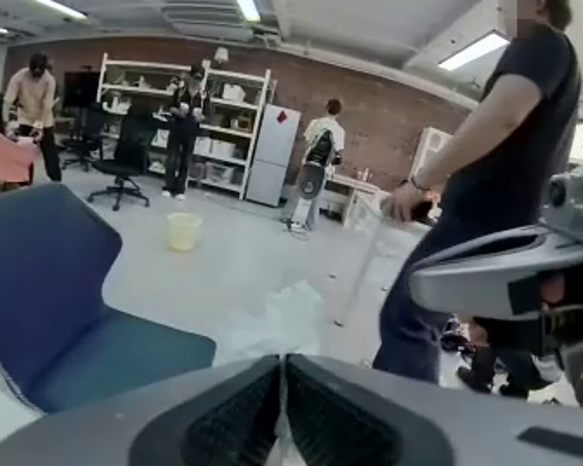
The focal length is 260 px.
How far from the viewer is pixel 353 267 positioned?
102.51 inches

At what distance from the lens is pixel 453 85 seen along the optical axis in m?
3.657

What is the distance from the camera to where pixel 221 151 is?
382.2cm

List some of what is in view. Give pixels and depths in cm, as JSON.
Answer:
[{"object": "pale bucket", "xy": [181, 233], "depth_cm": 194.4}]

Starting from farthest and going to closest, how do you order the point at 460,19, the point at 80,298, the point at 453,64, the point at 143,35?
1. the point at 143,35
2. the point at 453,64
3. the point at 460,19
4. the point at 80,298

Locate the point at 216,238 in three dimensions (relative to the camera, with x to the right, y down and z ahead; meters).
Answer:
(-0.719, 0.051, 2.431)

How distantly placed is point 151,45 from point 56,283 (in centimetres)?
502.7

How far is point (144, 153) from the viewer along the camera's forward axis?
8.359 feet

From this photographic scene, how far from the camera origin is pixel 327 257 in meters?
2.692

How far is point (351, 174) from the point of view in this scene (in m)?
4.240

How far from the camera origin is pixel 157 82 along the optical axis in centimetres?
367.9

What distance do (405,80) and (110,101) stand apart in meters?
5.001

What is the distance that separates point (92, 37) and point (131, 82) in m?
1.574

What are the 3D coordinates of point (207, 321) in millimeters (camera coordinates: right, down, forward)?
(-464, 496, 1371)

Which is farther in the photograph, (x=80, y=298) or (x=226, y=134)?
(x=226, y=134)

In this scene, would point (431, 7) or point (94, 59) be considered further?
point (94, 59)

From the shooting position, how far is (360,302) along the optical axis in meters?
2.007

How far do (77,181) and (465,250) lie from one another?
406.4 centimetres
